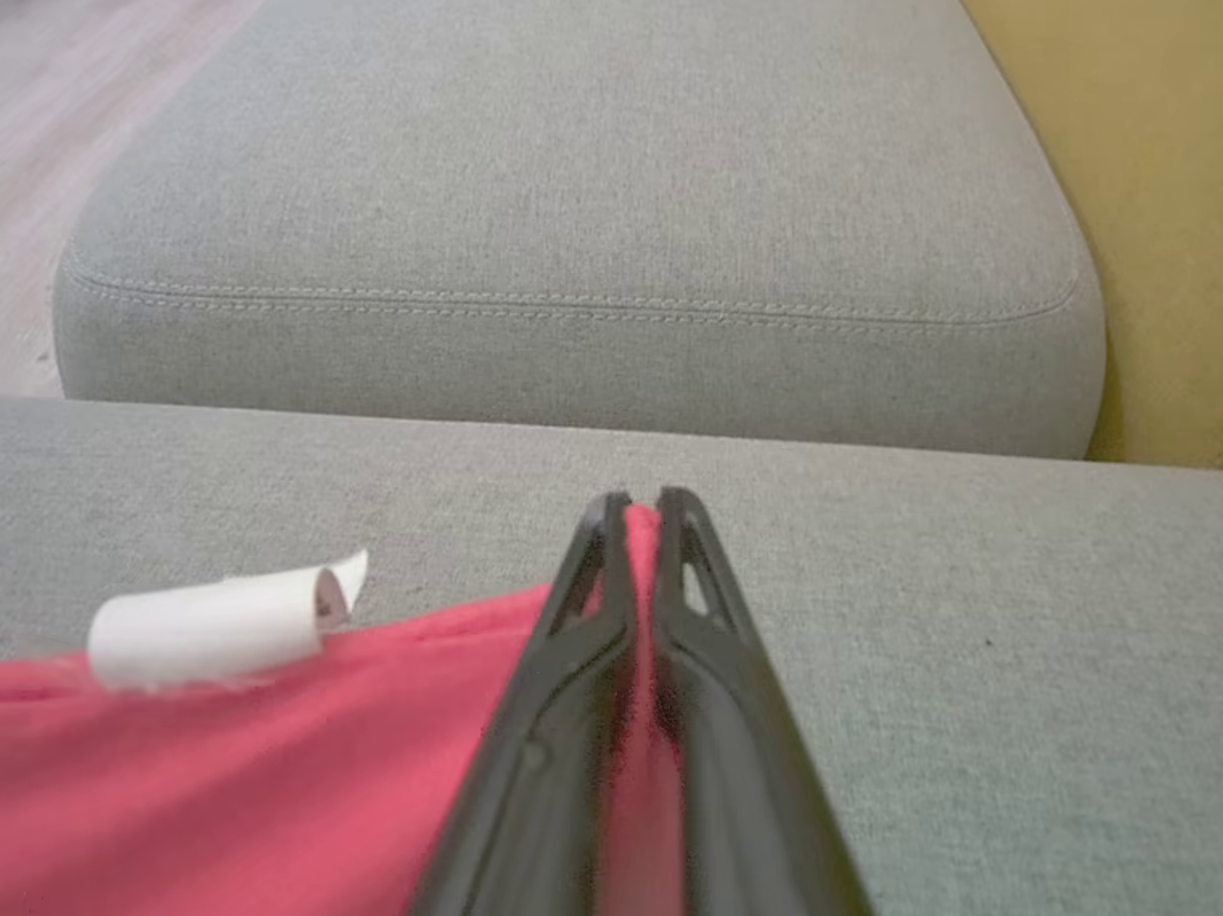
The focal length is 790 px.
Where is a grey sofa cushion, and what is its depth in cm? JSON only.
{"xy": [595, 171], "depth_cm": 39.1}
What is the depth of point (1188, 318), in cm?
36.9
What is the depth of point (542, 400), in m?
0.372
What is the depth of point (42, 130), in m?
1.145
